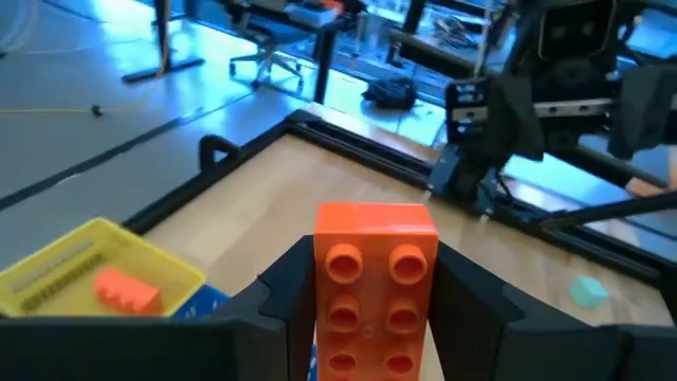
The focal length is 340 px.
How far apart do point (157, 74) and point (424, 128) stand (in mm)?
2240

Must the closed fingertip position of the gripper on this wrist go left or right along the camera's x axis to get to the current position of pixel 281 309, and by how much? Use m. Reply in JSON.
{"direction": "left", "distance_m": 0.021}

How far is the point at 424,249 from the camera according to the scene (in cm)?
8.7

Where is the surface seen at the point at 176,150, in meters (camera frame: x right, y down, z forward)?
(-1.006, -0.261, 2.067)

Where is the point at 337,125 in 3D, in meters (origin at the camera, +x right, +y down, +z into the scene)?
(-0.008, -0.151, 0.758)

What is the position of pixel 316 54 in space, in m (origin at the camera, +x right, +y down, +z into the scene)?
(-0.252, -1.408, 3.446)

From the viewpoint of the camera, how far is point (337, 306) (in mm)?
87

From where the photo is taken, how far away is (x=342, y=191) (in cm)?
60.6

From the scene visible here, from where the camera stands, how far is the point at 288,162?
639 mm

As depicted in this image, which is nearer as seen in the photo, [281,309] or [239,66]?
[281,309]

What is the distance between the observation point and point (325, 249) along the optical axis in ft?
0.284

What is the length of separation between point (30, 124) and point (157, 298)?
237.7cm

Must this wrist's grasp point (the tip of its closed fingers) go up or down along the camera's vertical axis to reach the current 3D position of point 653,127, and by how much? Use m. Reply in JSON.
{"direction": "up", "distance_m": 0.064}

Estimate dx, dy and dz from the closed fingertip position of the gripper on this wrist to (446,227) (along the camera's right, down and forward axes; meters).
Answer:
(0.170, 0.038, 0.475)

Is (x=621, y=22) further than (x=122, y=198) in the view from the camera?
No

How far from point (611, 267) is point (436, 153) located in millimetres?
376

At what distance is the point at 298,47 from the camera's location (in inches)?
135.66

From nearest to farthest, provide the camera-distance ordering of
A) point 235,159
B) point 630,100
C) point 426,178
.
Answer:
point 630,100 → point 235,159 → point 426,178

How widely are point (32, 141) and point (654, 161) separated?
8.857 feet

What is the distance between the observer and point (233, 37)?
3.622 m

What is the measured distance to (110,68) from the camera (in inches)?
106.92

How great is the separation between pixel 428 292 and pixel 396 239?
1.9cm

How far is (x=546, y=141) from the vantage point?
288 mm

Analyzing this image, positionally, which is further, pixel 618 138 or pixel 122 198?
pixel 122 198

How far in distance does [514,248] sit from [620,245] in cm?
20.8

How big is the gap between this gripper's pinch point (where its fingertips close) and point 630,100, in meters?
0.239

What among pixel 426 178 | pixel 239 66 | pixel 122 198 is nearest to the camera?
pixel 426 178
